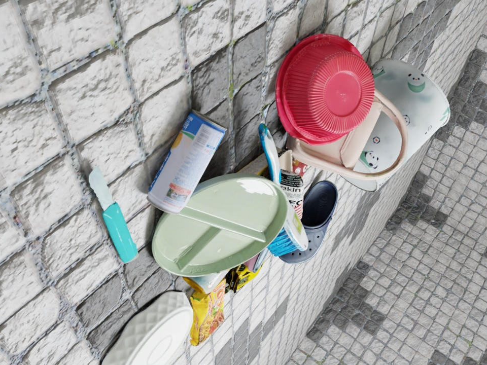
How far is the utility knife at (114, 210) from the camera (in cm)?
59.1
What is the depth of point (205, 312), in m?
0.951
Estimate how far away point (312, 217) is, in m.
1.198
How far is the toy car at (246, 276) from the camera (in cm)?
111.7
